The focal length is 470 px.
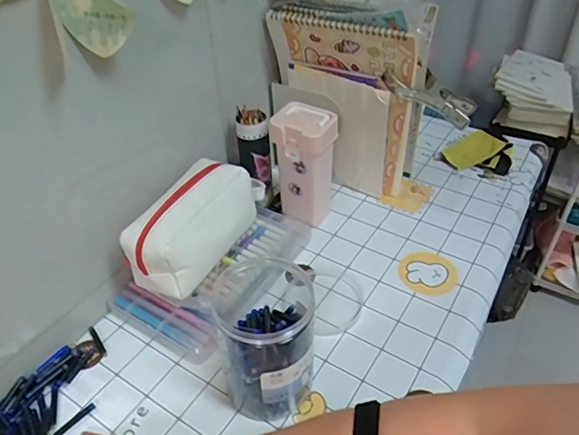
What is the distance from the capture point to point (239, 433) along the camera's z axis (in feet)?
1.663

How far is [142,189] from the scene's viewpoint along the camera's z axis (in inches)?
24.28

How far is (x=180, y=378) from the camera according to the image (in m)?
0.553

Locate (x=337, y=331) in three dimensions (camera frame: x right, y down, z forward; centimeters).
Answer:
(6.1, 14.4, 59.9)

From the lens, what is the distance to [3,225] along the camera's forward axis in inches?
18.41

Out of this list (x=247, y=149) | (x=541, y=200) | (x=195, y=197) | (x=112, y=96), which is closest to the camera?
(x=112, y=96)

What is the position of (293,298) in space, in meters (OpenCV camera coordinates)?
(0.006, 0.106, 0.621)

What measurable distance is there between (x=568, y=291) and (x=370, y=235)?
1172 millimetres

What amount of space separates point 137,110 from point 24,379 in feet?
1.110

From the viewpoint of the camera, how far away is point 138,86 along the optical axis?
0.555m

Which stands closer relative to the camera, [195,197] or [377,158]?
[195,197]

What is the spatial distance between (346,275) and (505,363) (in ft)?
3.644

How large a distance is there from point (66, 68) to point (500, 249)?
2.035 ft

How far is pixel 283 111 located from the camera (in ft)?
2.181

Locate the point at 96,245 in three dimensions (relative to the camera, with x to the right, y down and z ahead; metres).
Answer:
(-0.240, 0.035, 0.589)

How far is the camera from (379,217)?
765 millimetres

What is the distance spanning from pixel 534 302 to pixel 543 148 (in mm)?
839

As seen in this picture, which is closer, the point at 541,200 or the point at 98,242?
the point at 98,242

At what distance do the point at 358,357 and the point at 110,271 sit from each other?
33.4 cm

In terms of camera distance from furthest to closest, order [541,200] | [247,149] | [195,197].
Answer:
[541,200], [247,149], [195,197]

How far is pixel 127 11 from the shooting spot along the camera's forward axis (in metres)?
0.453

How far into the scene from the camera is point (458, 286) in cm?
64.9
